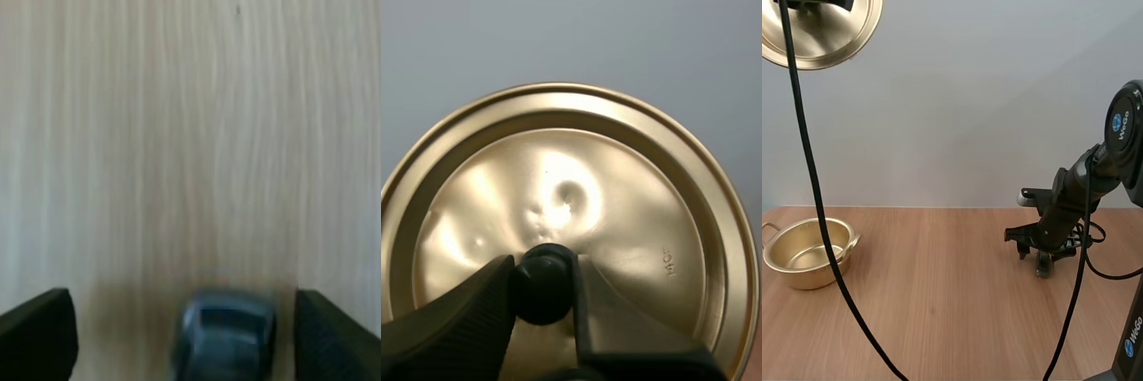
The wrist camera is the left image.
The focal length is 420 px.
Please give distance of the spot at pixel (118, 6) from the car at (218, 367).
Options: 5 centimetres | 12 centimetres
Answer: 12 centimetres
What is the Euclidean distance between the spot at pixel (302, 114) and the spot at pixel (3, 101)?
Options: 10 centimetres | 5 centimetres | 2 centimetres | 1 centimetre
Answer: 10 centimetres
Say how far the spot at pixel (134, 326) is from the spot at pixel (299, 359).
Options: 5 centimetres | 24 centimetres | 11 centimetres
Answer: 5 centimetres
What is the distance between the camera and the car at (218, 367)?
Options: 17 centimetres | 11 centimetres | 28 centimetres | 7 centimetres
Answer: 11 centimetres
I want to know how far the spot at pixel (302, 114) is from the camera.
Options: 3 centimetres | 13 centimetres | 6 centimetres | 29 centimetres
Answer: 13 centimetres
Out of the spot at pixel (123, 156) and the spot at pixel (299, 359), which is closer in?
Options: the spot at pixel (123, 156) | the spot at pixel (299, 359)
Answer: the spot at pixel (299, 359)
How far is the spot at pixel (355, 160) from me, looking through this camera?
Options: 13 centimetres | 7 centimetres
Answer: 13 centimetres
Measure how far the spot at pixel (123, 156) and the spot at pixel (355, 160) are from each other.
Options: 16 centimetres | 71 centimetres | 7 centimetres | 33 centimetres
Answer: 7 centimetres
